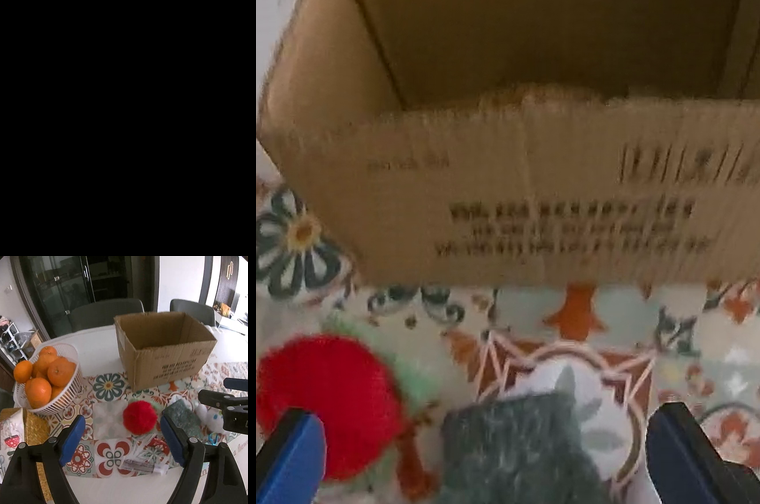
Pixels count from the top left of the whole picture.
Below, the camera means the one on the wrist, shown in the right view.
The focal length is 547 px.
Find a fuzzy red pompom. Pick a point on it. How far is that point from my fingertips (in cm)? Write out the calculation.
Where the fingertips would meet: at (488, 420), depth ≈ 12.9 cm
Fuzzy red pompom: at (328, 399), depth ≈ 23.6 cm
Ahead = object depth - fingertip depth = 23.6 - 12.9 = 10.7 cm
Right of the fingertips ≈ -7.1 cm
Down from the fingertips ≈ 2.2 cm
Total distance = √(ahead² + right² + down²) = √(10.7² + (-7.1)² + 2.2²) = 13.0 cm
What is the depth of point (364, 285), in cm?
32.8
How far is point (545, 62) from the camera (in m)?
0.33
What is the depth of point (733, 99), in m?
0.31
